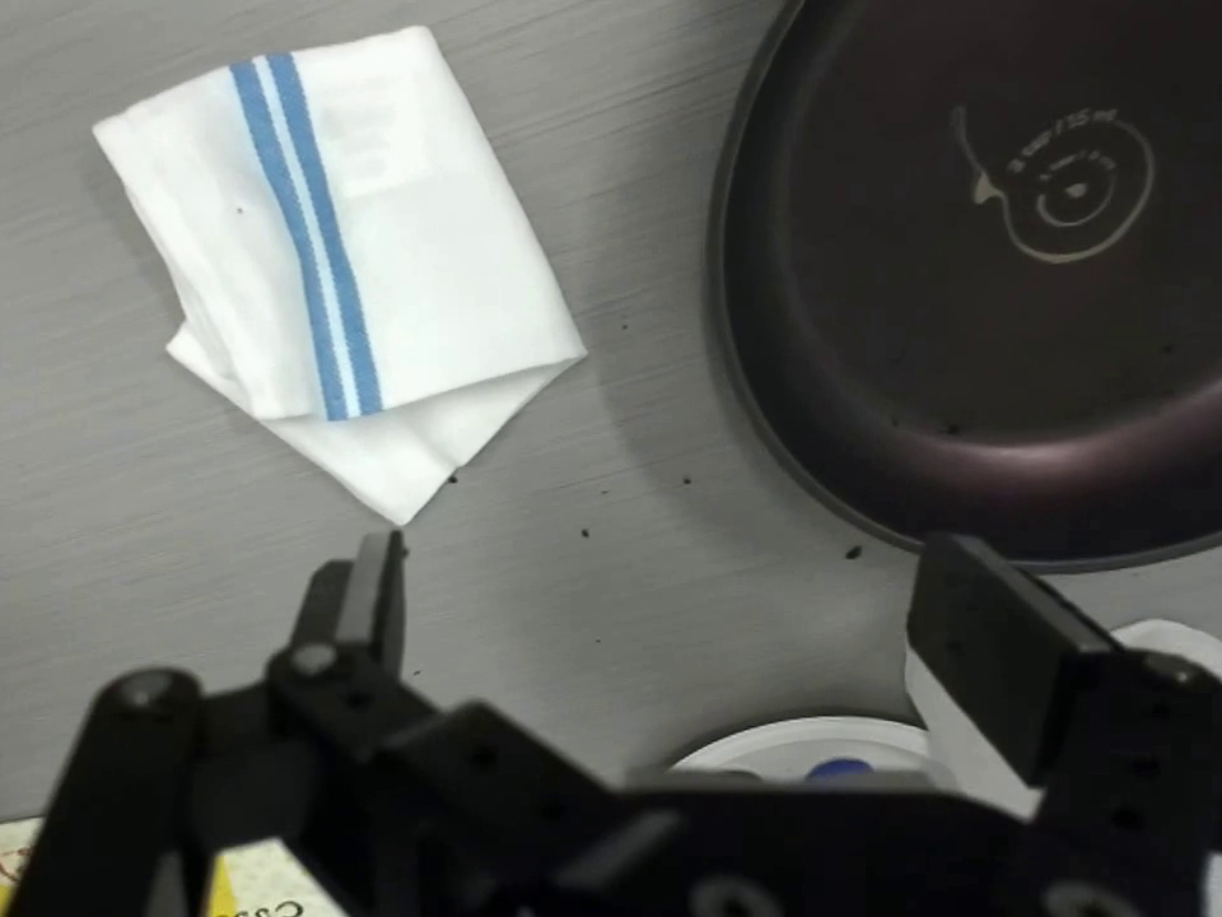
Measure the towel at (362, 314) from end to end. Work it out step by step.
Physical span ~ 20.5 cm
Edges: (237, 64), (445, 479)
Span in pixels = sqrt((445 - 237)**2 + (479 - 64)**2) = 464 px
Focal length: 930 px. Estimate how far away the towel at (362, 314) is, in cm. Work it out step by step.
Distance = focal length * physical span / span in pixels = 930 * 20.5 / 464 = 41.1 cm
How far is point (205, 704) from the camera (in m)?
0.11
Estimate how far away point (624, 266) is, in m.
0.41
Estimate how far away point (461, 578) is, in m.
0.49
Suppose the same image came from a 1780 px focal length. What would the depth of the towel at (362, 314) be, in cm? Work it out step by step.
Distance = focal length * physical span / span in pixels = 1780 * 20.5 / 464 = 78.6 cm
